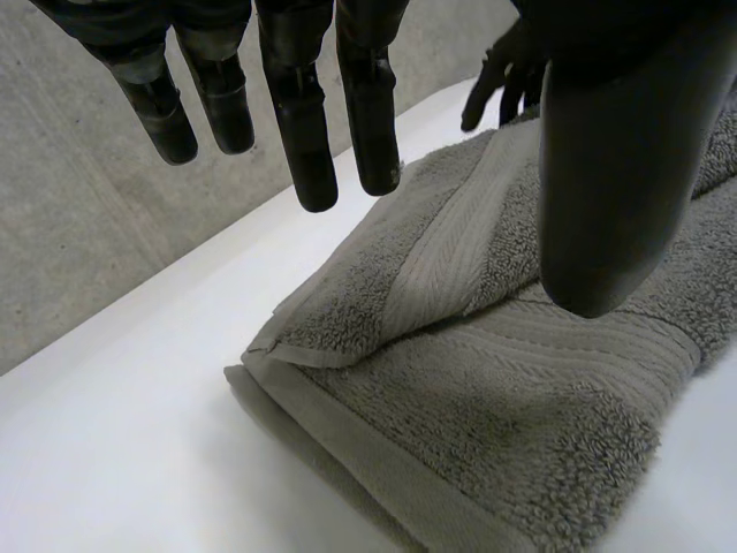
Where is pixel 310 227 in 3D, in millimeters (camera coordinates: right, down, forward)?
(-62, -55, 473)

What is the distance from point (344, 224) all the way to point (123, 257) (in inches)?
12.92

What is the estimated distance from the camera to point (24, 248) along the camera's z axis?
20.18 inches

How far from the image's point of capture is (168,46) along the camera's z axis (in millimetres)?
590

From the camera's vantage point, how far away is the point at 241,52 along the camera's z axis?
65.4 cm

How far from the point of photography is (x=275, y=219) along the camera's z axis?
1.870 feet

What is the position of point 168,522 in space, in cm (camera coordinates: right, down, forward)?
(-8.8, 10.7, 19.7)

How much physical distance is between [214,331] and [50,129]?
0.37 m

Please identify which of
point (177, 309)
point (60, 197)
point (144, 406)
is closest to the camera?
point (144, 406)

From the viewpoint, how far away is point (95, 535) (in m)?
0.21

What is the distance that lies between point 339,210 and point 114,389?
26.8cm

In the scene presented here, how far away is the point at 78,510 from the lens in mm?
227

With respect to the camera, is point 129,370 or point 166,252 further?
point 166,252

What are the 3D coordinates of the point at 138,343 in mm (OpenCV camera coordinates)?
(-201, 56, 392)

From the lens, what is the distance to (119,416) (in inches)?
11.52

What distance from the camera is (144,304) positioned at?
49.7 cm

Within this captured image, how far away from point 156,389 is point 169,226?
1.200 ft

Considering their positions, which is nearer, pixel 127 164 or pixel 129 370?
pixel 129 370

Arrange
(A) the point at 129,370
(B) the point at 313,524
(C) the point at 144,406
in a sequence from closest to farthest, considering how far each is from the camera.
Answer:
(B) the point at 313,524 < (C) the point at 144,406 < (A) the point at 129,370

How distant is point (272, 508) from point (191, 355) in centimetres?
17.7

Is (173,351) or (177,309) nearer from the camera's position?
(173,351)

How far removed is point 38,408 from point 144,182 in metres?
0.32

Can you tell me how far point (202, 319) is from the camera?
378 mm
